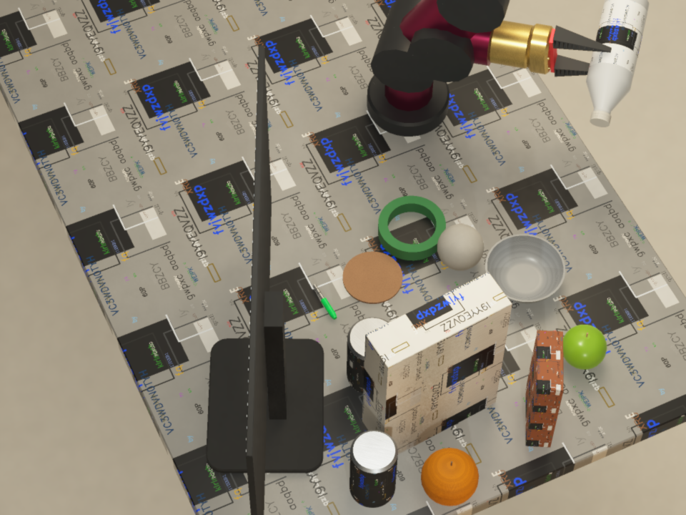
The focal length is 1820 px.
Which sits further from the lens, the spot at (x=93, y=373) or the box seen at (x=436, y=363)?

The spot at (x=93, y=373)

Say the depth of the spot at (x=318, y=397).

2.68 metres

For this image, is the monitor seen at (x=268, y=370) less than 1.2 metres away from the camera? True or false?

False

